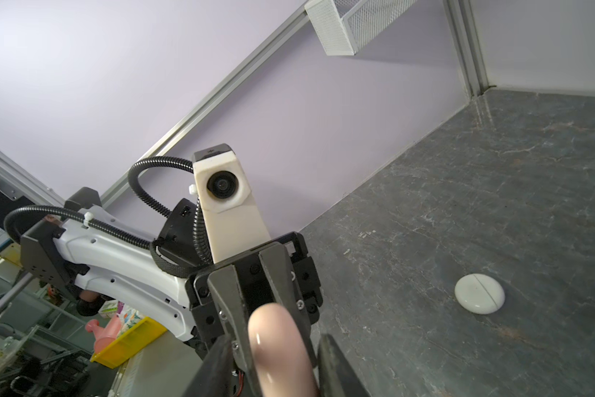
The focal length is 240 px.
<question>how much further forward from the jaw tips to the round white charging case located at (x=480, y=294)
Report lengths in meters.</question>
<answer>I'd say 0.165 metres.</answer>
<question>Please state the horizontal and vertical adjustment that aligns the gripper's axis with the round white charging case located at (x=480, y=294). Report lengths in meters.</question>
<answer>Move 0.262 metres right and 0.140 metres down.</answer>
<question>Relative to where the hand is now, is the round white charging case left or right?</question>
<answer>That's right.</answer>
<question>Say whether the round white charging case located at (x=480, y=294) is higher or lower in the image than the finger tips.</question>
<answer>The round white charging case located at (x=480, y=294) is higher in the image.</answer>
